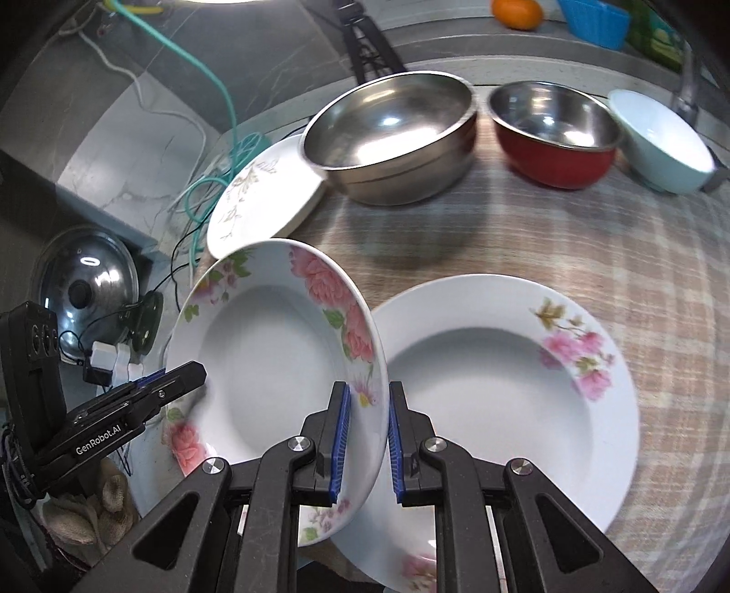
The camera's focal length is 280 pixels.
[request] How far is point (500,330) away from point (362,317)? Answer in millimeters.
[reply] 81
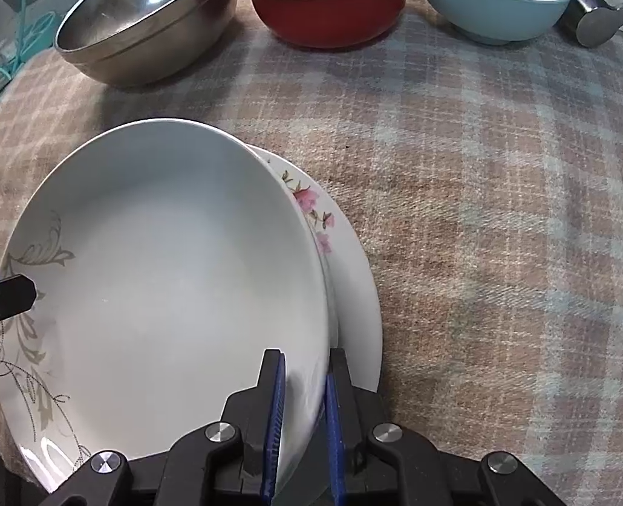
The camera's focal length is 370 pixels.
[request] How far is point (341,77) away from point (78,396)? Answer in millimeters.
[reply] 232
